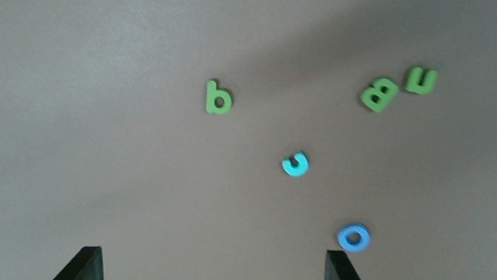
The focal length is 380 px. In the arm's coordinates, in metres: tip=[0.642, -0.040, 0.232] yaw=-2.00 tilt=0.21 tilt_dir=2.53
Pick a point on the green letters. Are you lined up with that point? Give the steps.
Green letters: at (218, 97)
Spot straight below the gripper: (235, 120)
Error right in the picture ≈ -0.016 m
Error up in the picture ≈ 0.025 m
Picture right, in the arm's axes = (cos(yaw), sin(yaw)) = (cos(-2.00), sin(-2.00)) = (-0.416, -0.909)
Picture up, in the arm's axes = (-sin(yaw), cos(yaw)) = (0.909, -0.416)
Move = error right × picture right + error up × picture up = -0.016 × (-0.416, -0.909) + 0.025 × (0.909, -0.416) = (0.029, 0.004) m
Target = tip + move = (0.642, -0.040) + (0.029, 0.004) = (0.671, -0.036) m
Distance to move = √(0.029² + 0.004²) = 0.029 m
Lined up (within 0.02 m)? 0.029 ≥ 0.02, so no
